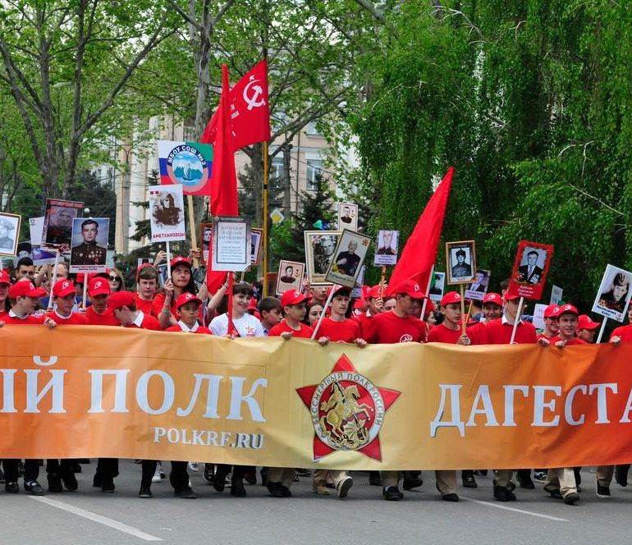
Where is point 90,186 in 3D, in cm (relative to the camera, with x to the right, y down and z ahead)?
(-1342, -511, 7556)

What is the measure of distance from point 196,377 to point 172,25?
77.1 feet

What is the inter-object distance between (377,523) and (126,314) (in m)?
3.03

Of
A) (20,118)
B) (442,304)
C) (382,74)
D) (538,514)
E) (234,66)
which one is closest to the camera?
(538,514)

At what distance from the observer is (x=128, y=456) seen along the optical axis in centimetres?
1042

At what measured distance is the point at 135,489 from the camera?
36.3 feet

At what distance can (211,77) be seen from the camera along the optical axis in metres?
40.6

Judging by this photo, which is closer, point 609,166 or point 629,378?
point 629,378

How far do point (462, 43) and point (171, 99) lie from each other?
21450 millimetres

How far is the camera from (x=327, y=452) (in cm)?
1088

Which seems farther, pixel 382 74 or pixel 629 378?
pixel 382 74

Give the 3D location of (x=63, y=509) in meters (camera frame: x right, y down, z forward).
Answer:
(-1.91, 1.79, 9.58)

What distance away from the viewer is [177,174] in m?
16.1

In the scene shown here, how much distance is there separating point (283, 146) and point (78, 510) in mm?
30981

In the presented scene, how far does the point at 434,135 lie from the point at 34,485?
1267cm

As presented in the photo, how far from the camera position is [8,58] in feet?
107

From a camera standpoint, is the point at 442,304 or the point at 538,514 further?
the point at 442,304

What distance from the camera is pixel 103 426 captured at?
10469mm

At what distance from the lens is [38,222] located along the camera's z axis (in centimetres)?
1605

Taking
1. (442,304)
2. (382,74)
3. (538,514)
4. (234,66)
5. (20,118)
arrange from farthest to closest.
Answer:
(20,118), (234,66), (382,74), (442,304), (538,514)

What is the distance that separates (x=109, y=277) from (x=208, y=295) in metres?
1.21

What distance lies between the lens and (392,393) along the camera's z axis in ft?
36.2

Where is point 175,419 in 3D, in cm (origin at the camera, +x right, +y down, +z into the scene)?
(-118, 123, 1062)
